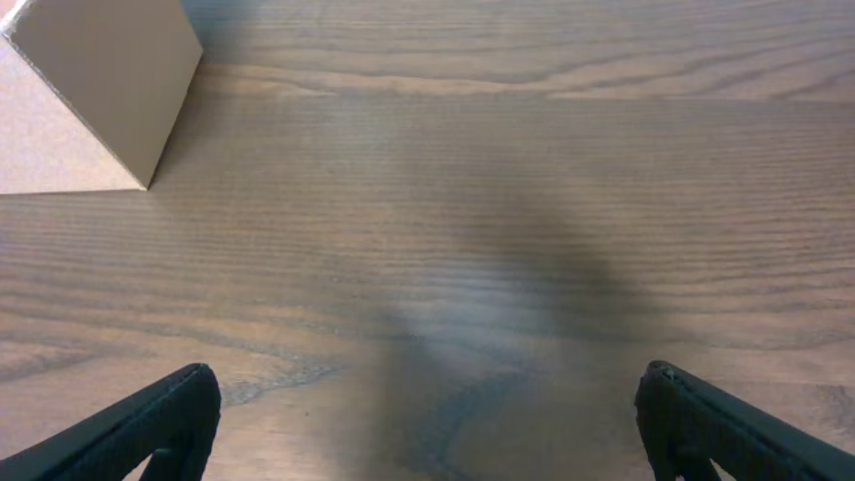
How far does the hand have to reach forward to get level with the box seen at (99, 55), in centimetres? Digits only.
15.8
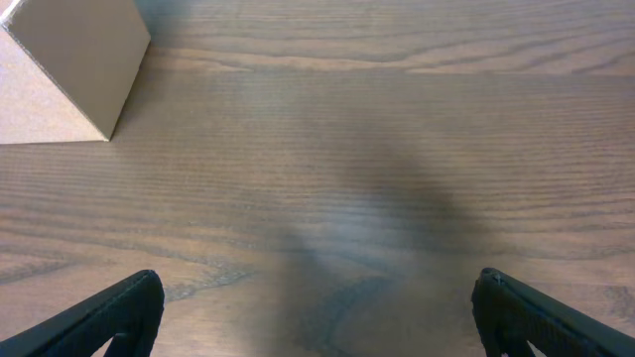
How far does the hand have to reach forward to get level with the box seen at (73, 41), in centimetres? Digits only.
15.8
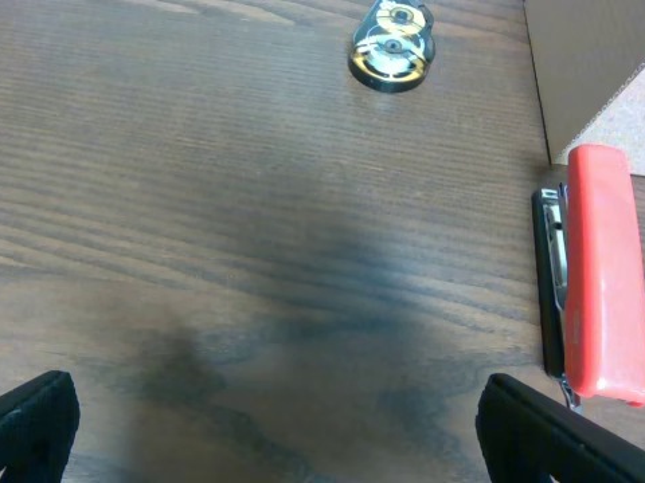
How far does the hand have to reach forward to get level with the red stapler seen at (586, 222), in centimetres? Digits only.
8.1
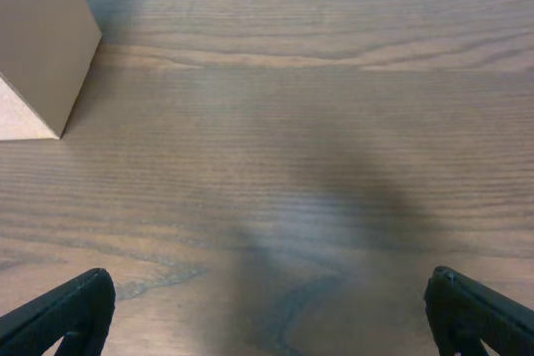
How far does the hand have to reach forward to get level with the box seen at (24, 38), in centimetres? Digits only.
15.9
